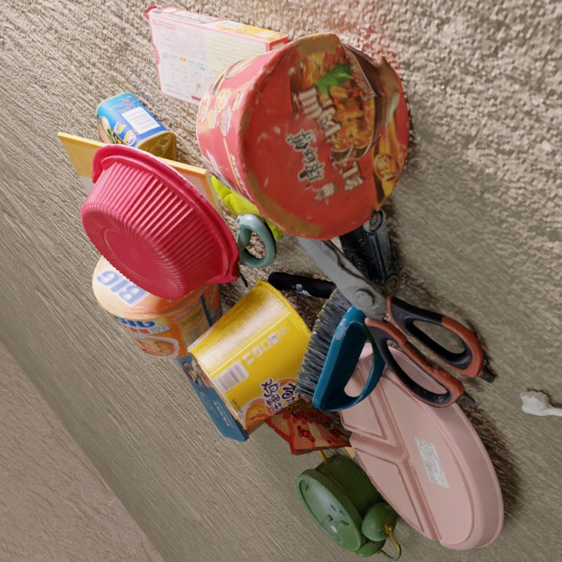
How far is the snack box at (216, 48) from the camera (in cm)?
62.5
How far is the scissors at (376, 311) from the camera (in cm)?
58.6
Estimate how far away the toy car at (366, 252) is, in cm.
60.4
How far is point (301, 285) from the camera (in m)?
0.715
